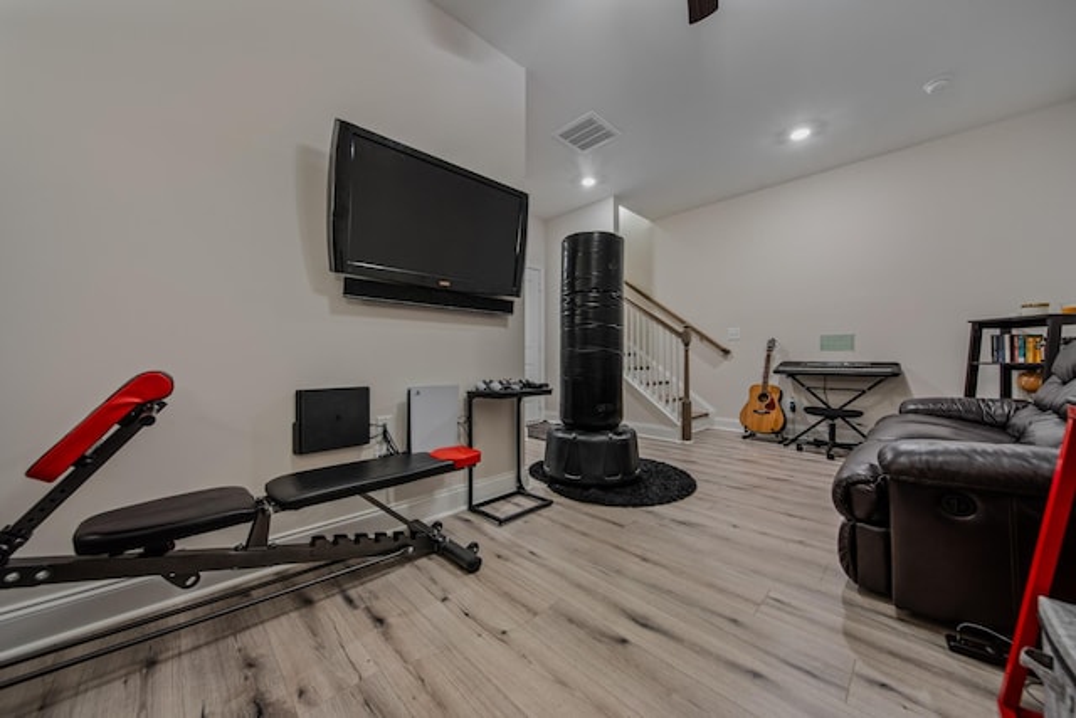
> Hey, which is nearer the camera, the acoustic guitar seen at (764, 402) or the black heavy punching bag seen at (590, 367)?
The black heavy punching bag is nearer.
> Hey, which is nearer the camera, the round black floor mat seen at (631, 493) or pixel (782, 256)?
The round black floor mat seen at (631, 493) is nearer.
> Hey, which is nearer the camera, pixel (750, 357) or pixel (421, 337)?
Pixel (421, 337) is nearer.
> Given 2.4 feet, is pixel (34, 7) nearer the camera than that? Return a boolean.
false
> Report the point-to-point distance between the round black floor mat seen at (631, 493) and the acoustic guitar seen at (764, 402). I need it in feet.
It comes to 7.6 feet.
